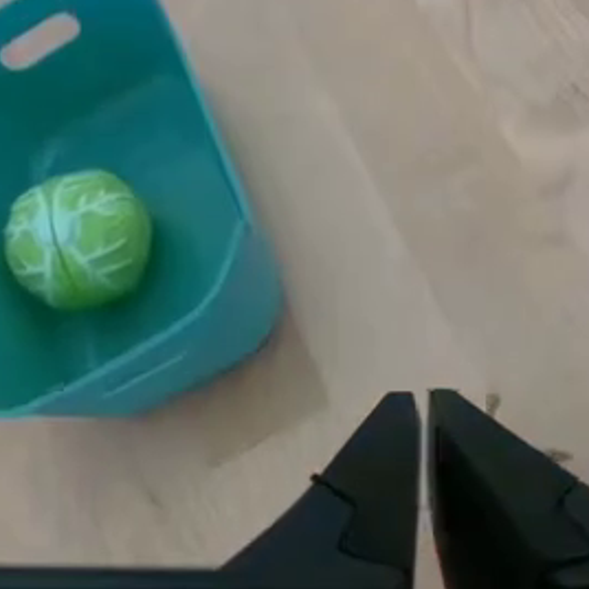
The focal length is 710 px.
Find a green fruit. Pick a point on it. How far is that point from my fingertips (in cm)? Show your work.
Where the fingertips would meet: at (416, 415), depth ≈ 10.9 cm
Green fruit: at (78, 218), depth ≈ 23.2 cm
Ahead = object depth - fingertip depth = 23.2 - 10.9 = 12.3 cm
Right of the fingertips ≈ -9.9 cm
Down from the fingertips ≈ -4.3 cm
Distance = √(ahead² + right² + down²) = √(12.3² + (-9.9)² + (-4.3)²) = 16.4 cm
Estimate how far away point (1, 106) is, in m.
0.271
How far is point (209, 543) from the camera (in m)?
0.220
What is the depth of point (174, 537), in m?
0.225
